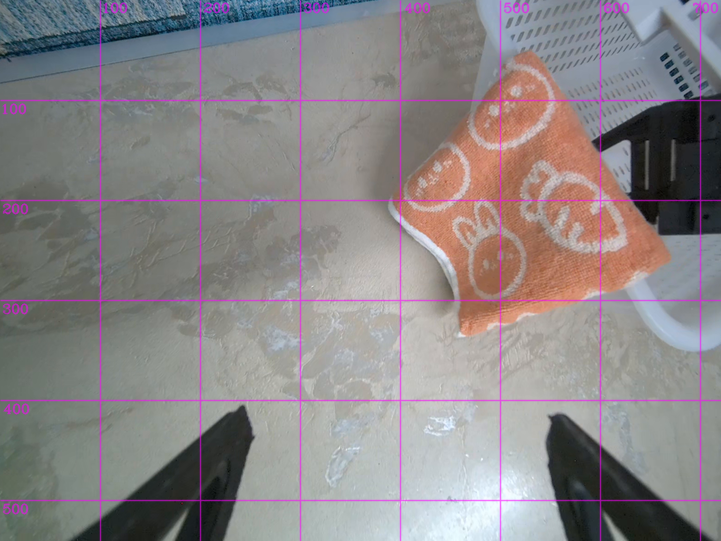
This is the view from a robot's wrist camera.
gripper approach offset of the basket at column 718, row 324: 85 mm
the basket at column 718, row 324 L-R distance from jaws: 195 mm right
